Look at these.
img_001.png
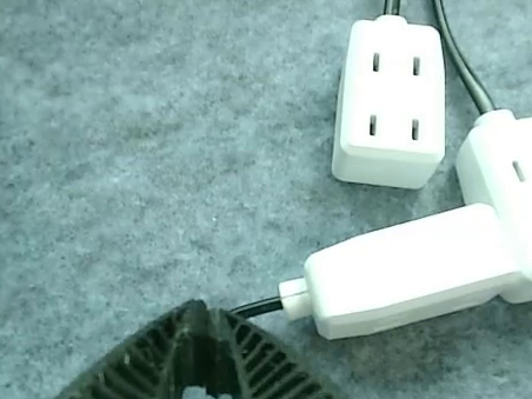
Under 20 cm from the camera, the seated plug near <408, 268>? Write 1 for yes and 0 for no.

1

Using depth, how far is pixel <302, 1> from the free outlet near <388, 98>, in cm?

6.3 cm.

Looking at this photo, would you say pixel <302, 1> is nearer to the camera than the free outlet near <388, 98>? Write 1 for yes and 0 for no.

0

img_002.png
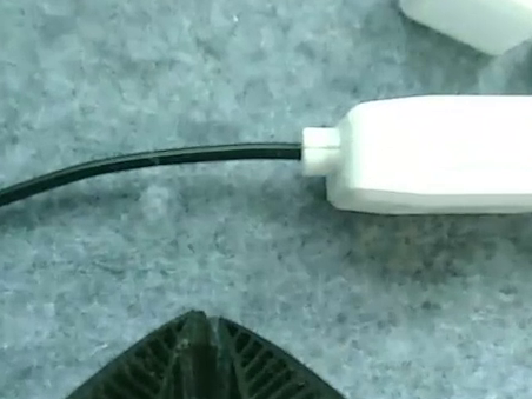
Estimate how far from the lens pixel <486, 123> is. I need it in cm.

10.4 cm.

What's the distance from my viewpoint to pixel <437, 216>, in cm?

12.8 cm.

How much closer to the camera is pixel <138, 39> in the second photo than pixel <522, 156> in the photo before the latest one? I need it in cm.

2.7 cm.

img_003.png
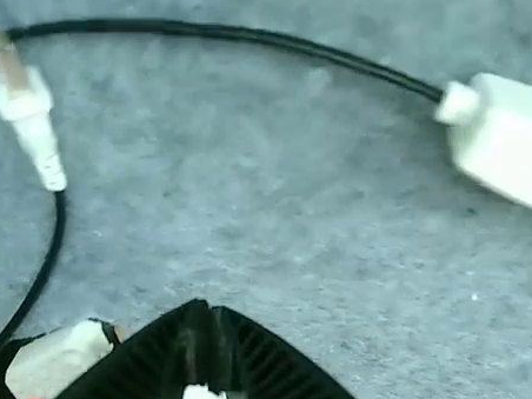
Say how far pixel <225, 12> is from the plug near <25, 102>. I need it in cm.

6.7 cm.

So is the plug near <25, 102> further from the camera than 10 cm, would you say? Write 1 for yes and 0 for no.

1

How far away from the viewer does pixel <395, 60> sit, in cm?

14.8 cm.

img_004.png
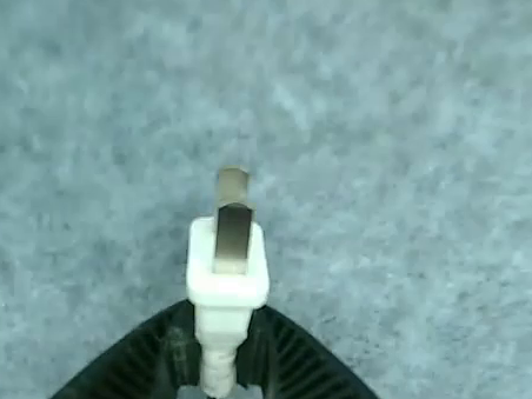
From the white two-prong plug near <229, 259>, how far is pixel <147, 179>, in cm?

3.4 cm.

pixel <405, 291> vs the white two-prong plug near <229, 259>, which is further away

Pixel <405, 291>.

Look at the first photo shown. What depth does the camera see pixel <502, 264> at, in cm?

12.8 cm.

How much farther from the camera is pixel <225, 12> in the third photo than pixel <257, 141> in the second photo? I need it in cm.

2.2 cm.

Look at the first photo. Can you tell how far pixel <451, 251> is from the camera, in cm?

13.0 cm.

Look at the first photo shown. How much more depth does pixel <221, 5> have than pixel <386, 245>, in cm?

6.5 cm.

